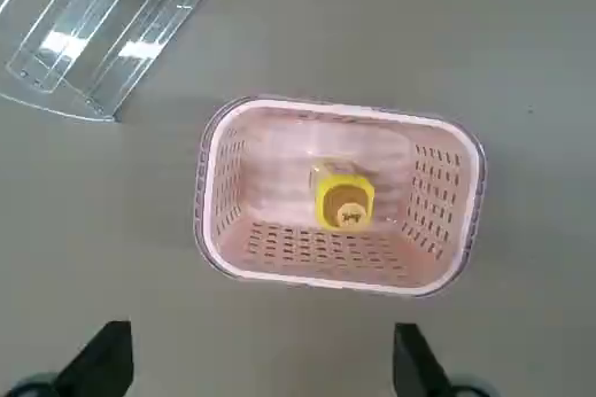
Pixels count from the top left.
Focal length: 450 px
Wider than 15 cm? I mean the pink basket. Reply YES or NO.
YES
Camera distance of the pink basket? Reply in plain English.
60.6 cm, roughly.
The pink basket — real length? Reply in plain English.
That's around 29.9 cm.
